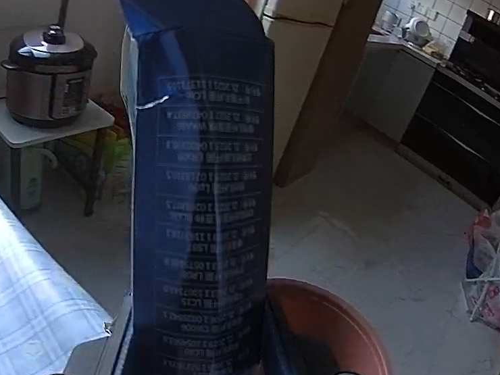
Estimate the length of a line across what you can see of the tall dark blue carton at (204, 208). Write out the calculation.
Actual size ≈ 3.4 cm
Edges: (132, 208), (271, 208)
Apparent size = 271 - 132 = 139 px
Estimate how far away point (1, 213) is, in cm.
47.1
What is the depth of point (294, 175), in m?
2.108
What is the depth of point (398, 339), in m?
1.466
